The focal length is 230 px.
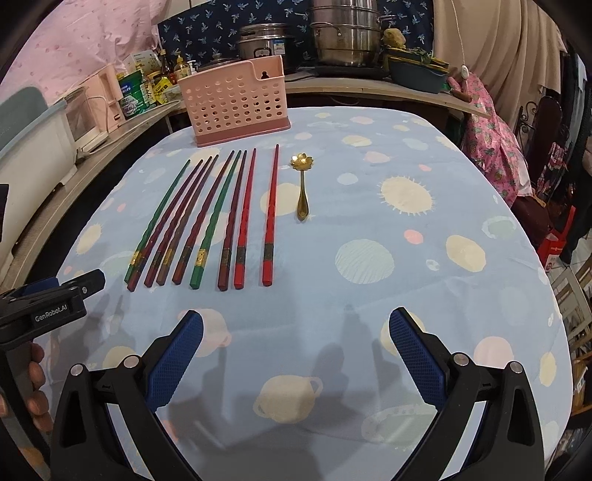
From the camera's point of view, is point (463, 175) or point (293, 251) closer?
point (293, 251)

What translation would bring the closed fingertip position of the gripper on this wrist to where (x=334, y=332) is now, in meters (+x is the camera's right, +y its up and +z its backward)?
(0.024, -0.021, -0.020)

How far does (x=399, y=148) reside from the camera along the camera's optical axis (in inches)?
12.09

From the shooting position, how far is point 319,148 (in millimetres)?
316

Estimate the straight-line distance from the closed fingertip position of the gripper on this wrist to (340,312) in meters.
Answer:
0.042

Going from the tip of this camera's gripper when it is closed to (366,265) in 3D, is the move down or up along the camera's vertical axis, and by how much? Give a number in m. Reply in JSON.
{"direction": "up", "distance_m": 0.023}

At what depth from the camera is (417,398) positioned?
11.0cm

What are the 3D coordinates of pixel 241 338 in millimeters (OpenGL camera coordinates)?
(-40, -64, -151)

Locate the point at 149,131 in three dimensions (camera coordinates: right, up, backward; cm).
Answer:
(-42.5, 33.6, -49.1)

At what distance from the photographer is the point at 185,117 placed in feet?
2.204

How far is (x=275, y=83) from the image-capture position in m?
0.317

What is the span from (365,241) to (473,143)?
840 mm

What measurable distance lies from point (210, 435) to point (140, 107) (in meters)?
1.004

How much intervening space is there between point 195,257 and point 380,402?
19.5 centimetres

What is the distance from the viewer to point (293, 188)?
256 millimetres

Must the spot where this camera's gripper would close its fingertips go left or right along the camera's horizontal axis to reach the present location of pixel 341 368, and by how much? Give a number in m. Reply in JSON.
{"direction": "right", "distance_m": 0.027}

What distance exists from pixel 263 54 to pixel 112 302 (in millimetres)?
941

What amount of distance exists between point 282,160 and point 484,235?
271 mm

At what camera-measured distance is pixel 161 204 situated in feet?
0.878

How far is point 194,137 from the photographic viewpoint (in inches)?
16.80

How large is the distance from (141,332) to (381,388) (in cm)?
19.4

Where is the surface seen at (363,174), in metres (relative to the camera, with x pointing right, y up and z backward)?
(0.080, 0.090, -0.262)

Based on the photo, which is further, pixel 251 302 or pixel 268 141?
pixel 268 141

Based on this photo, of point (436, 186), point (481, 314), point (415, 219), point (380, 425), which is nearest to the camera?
point (380, 425)

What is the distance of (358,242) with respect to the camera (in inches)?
7.76

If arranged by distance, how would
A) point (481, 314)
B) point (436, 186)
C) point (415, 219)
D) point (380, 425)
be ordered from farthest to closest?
point (436, 186)
point (415, 219)
point (481, 314)
point (380, 425)

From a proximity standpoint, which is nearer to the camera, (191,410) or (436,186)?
(191,410)
